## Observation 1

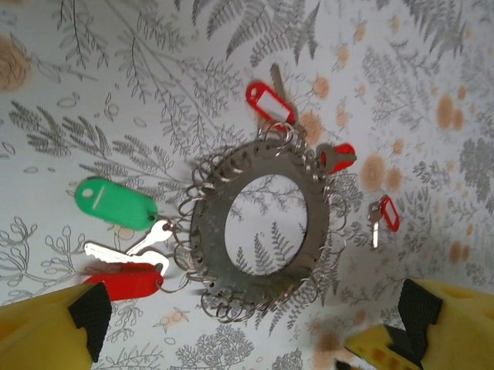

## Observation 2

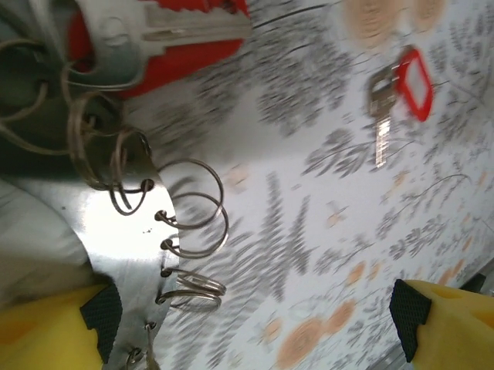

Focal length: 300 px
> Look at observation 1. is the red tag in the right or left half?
Left
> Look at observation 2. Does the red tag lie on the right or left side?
Right
